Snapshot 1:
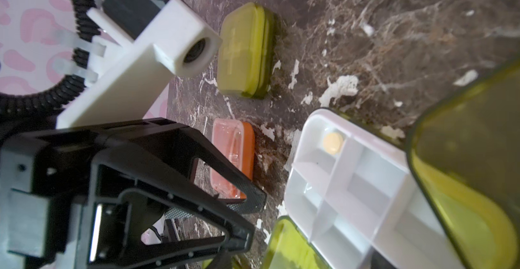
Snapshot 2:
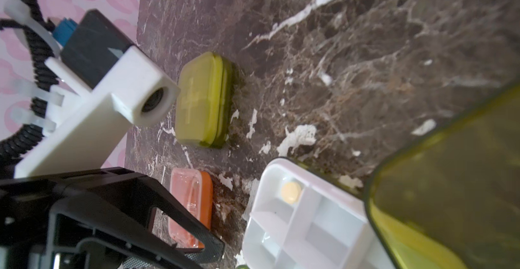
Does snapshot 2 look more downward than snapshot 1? no
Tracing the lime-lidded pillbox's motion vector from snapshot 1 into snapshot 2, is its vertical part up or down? down
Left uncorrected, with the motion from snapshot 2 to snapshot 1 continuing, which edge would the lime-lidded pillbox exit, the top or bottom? top
